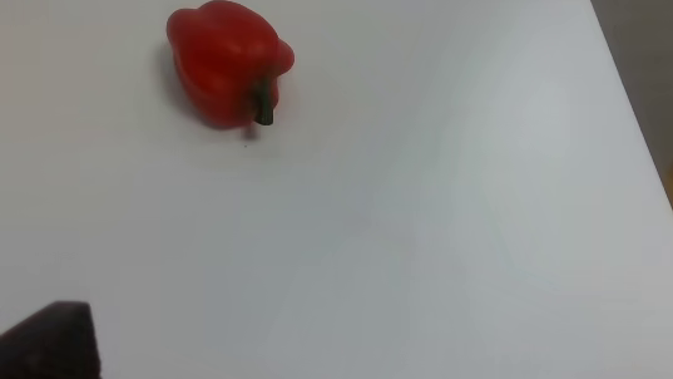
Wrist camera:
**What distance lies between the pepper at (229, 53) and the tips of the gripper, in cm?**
30.7 centimeters in a straight line.

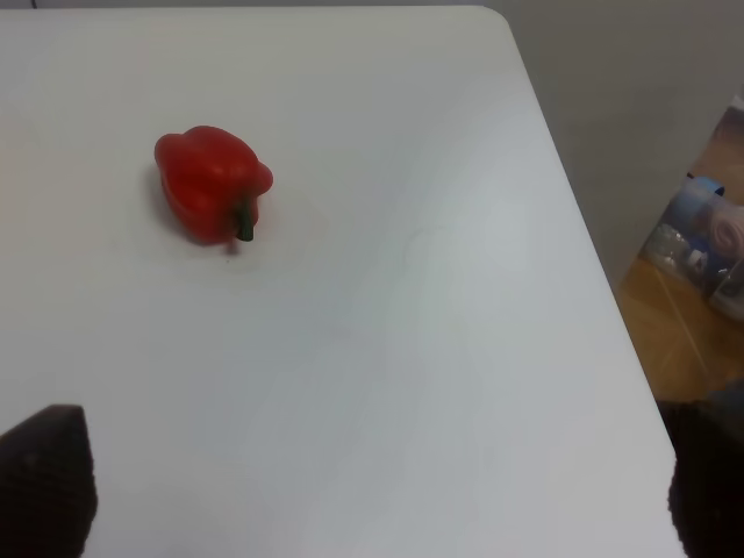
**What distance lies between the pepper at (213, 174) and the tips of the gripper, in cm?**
30.7 centimeters in a straight line.

